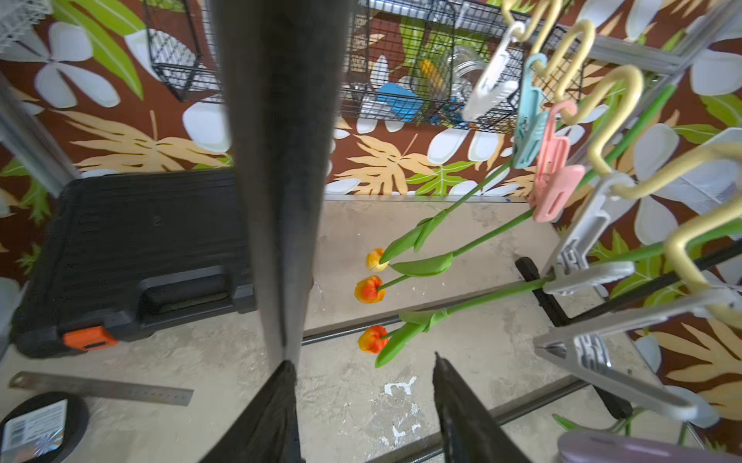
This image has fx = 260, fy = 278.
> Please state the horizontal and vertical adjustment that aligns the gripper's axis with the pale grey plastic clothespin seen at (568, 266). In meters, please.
Right: 0.107 m; up: 0.008 m.
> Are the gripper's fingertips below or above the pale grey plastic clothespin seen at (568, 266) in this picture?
Below.
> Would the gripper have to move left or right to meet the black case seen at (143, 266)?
Left.
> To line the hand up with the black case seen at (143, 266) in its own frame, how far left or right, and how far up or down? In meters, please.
Left: 0.330 m; down: 0.131 m.
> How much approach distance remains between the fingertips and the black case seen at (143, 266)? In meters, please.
About 0.254 m.
